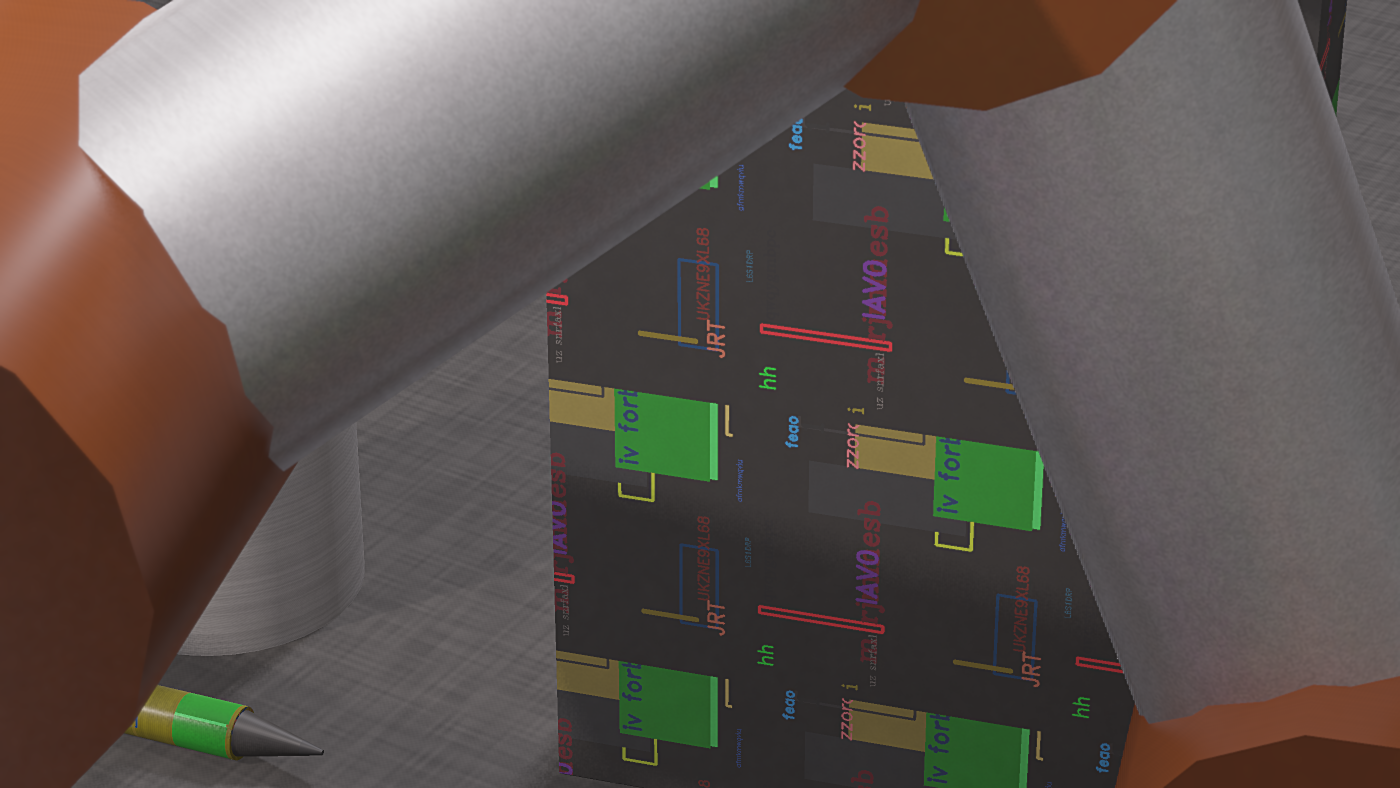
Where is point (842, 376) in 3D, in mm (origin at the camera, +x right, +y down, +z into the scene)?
(36, -4, 926)

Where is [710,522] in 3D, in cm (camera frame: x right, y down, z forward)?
(0.3, 3.3, 96.0)

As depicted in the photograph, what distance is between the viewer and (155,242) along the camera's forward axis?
63.9cm

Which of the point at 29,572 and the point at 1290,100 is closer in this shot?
the point at 29,572

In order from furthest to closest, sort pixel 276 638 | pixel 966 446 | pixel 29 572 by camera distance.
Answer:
pixel 276 638, pixel 966 446, pixel 29 572

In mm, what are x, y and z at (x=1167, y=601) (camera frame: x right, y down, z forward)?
(100, 44, 786)

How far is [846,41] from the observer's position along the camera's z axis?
0.699 meters

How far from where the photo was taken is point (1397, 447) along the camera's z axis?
77.8 centimetres

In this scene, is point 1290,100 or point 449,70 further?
point 1290,100

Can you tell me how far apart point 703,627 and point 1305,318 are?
10.46 inches

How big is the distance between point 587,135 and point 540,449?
50.0 centimetres

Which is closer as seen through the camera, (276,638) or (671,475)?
(671,475)

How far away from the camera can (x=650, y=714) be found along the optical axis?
3.271 feet

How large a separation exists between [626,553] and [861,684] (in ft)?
0.233

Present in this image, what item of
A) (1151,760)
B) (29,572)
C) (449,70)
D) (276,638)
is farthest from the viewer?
(276,638)

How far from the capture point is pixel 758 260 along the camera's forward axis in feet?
3.007

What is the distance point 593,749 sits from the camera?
39.71 inches

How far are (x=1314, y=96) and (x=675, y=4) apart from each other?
156 millimetres

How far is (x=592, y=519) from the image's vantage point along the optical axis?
97.0 cm

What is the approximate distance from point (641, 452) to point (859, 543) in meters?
0.061

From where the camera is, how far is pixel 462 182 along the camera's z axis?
66.0 cm

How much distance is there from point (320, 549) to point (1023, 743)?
8.82 inches

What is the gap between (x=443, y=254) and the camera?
662 mm
